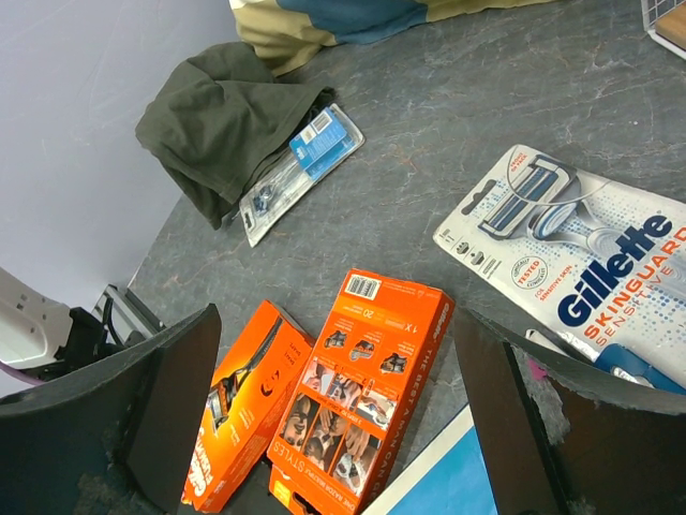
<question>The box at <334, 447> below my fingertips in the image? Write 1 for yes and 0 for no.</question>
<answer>1</answer>
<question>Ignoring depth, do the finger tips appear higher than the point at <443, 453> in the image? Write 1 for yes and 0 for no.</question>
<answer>1</answer>
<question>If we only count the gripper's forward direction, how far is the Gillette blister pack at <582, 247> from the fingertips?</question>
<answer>roughly 95 millimeters</answer>
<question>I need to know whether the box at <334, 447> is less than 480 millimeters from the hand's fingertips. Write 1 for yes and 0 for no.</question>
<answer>1</answer>
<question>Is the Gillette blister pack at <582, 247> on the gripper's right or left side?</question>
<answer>right</answer>
